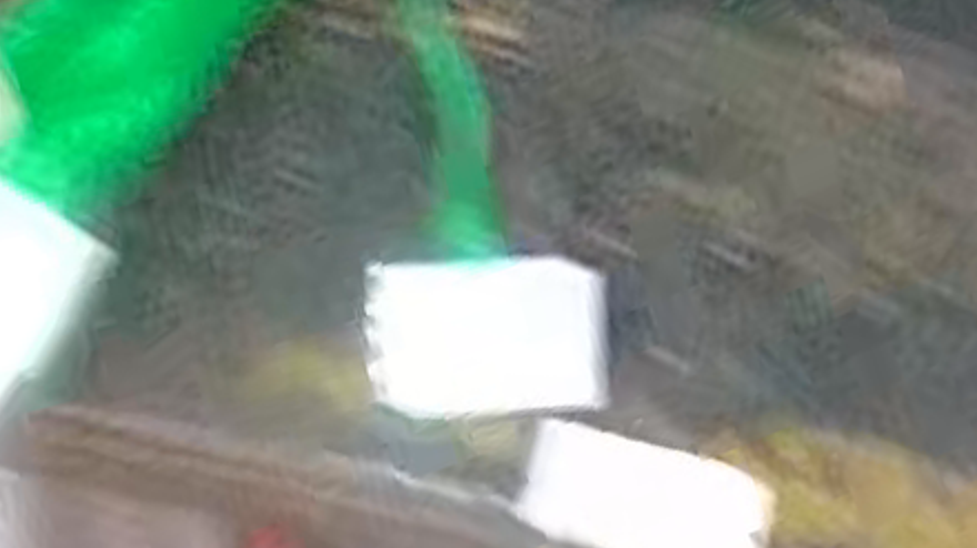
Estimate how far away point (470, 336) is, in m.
0.473
